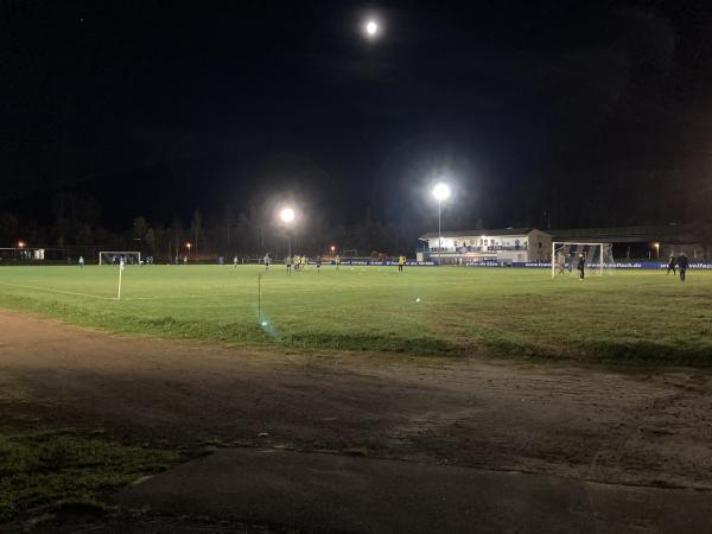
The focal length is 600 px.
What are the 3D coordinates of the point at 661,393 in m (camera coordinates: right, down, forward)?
(4.89, 2.02, 9.63)

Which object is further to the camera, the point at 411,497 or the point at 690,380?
the point at 690,380

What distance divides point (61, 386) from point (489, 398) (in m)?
7.04

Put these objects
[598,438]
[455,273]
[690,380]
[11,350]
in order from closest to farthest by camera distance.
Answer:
[598,438] → [690,380] → [11,350] → [455,273]

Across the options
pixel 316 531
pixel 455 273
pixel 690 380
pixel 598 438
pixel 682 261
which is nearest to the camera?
pixel 316 531

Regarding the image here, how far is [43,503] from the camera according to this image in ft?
16.6

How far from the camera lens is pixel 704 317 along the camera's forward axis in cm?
1734

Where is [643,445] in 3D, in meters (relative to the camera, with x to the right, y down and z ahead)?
(3.24, 2.01, 6.77)

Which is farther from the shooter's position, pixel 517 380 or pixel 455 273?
pixel 455 273

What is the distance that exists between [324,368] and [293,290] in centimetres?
2040

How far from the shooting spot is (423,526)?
4648 mm

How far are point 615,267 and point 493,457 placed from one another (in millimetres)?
62603

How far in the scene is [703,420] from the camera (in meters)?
7.85

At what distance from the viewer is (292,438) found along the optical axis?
23.2ft

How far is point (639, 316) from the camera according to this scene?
1777cm

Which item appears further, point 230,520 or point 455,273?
point 455,273

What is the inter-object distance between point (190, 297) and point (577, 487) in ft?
77.4

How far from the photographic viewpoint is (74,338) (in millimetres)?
16125

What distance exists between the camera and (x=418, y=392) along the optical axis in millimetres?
9727

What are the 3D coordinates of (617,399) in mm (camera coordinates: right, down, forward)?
(4000, 2023, 9195)

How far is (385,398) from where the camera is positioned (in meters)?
9.27

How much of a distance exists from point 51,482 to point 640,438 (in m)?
6.31

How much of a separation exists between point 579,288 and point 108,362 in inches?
934
